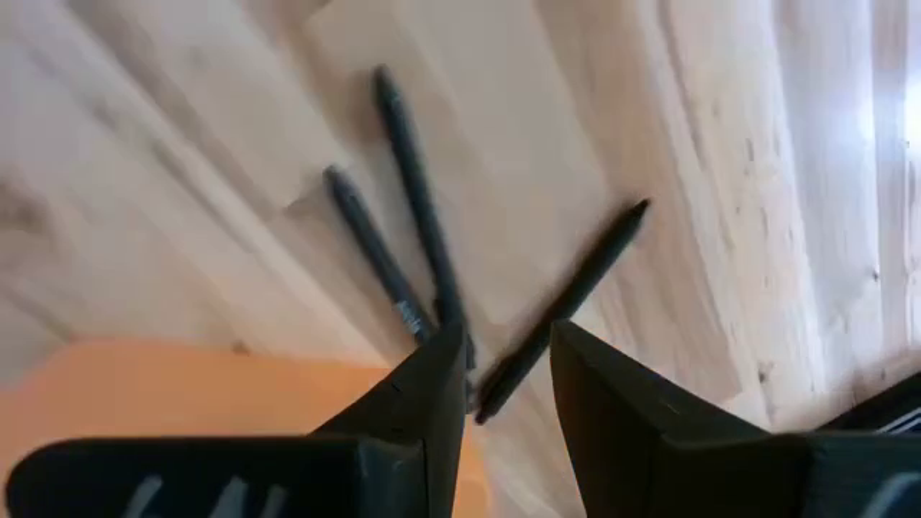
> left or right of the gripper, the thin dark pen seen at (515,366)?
right
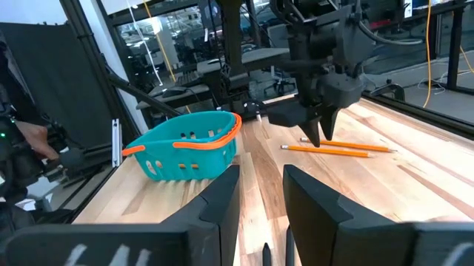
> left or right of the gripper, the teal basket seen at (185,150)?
left
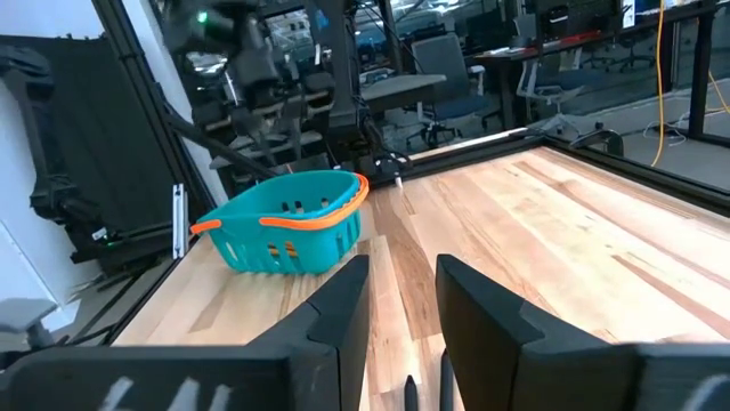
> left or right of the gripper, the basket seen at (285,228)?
left
